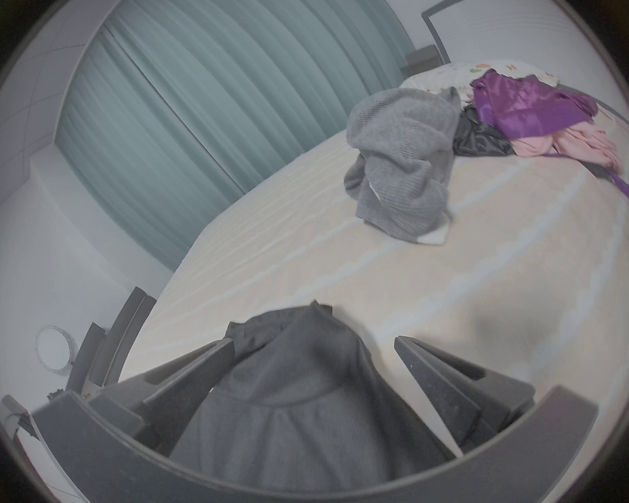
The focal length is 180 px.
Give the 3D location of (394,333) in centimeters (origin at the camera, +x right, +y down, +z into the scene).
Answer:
(6.2, 6.2, 12.1)

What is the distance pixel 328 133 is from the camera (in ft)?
3.434

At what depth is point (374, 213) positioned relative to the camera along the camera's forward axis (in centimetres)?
18.1

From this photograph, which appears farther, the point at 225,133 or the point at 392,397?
the point at 225,133

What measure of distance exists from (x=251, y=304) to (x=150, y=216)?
2.014 metres

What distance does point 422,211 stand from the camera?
0.438 ft

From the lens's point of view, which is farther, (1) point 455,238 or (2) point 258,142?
(2) point 258,142

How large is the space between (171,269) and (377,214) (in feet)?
8.850

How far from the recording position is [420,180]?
0.433 feet

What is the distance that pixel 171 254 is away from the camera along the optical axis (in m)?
1.781

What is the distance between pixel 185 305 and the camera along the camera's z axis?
394 millimetres

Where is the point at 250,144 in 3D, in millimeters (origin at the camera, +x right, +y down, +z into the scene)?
(-434, -735, 1051)

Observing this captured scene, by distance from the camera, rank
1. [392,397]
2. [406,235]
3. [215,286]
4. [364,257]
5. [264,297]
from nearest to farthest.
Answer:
[392,397] → [406,235] → [364,257] → [264,297] → [215,286]

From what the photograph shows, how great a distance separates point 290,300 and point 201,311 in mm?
244

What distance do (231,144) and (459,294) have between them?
4.548 ft

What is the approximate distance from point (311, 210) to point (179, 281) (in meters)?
0.642

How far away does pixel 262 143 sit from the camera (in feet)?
3.457

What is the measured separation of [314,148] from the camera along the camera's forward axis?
82.5 cm

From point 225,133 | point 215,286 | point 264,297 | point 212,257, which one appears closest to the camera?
point 264,297

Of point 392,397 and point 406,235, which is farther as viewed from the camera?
point 406,235

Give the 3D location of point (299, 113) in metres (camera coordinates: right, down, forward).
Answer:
(-0.093, -0.877, 0.947)

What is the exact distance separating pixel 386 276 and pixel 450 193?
13.8 centimetres

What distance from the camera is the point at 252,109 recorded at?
89.6cm
